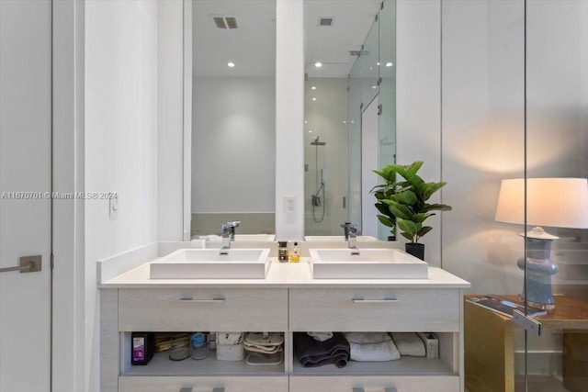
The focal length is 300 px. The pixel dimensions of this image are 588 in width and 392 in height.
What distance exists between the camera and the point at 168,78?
190 centimetres

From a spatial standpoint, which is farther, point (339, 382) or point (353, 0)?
point (353, 0)

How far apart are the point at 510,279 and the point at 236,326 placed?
51.6 inches

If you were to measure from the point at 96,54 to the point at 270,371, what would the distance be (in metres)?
1.53

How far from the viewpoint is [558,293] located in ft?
3.96

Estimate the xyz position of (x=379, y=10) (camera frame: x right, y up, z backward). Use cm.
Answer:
(55, 119, -195)

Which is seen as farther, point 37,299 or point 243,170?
point 243,170

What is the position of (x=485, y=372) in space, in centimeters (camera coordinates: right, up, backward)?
(98, -90, -155)

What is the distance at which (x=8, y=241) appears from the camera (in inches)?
43.4

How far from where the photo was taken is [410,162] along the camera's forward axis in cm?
189

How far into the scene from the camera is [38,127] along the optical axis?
3.73ft

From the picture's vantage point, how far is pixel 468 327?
166 cm

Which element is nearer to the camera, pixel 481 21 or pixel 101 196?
pixel 101 196

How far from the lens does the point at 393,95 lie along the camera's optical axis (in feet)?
6.43

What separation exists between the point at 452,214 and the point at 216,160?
4.90 ft

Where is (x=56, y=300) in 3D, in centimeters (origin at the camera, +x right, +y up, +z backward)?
(-89, -39, -115)

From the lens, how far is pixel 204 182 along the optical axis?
1.94 meters

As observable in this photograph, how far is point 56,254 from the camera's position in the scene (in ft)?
3.75

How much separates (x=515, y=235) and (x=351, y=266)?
2.61ft

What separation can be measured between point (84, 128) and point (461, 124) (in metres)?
1.94

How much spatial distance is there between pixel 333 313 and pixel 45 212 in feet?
3.90
